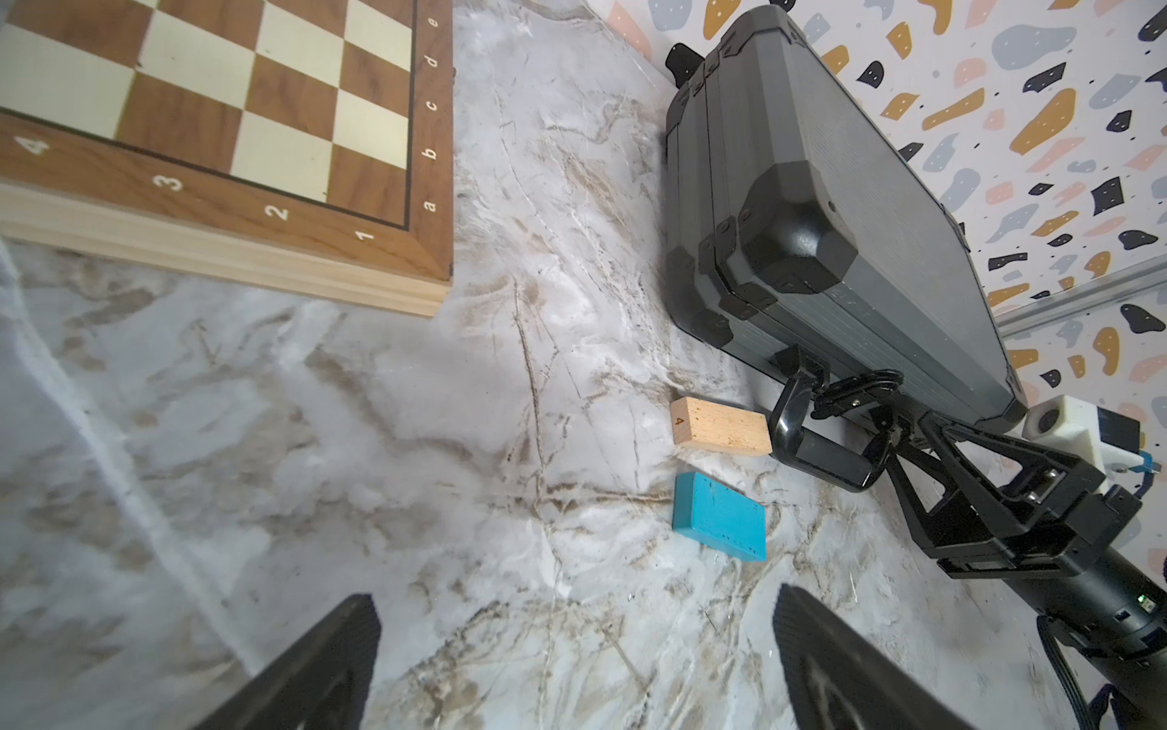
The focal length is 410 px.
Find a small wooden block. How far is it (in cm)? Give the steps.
Location: (719, 426)
Endpoints: (718, 452), (724, 404)
Span in the image = √((724 − 718)² + (452 − 404)²) = 48 px
Physical span ≈ 2.8 cm
Depth = focal length × physical span / span in the image = 410 × 2.8 / 48 = 23.9 cm
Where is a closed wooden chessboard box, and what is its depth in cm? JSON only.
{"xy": [220, 128], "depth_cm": 13.0}
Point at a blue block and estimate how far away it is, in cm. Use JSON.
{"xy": [719, 514], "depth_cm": 22.1}
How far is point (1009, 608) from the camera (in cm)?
43.8
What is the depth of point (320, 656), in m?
0.074
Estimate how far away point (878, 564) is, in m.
0.321
